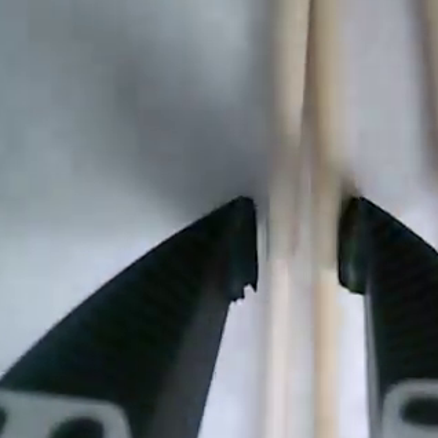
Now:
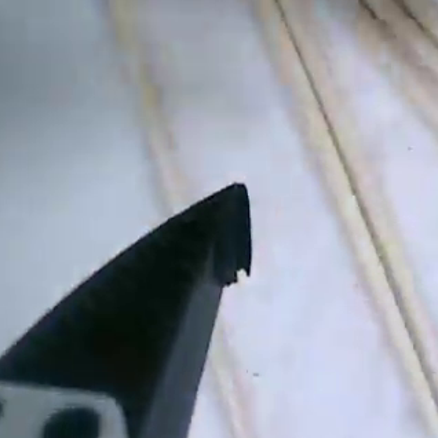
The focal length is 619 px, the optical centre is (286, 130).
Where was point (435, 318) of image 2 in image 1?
out of view
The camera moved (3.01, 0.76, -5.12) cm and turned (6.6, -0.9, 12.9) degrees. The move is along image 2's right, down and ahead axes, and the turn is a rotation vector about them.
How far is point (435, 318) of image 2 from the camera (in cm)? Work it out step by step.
In image 1: out of view, so can't triangulate
Estimated depth ≈ 18.9 cm
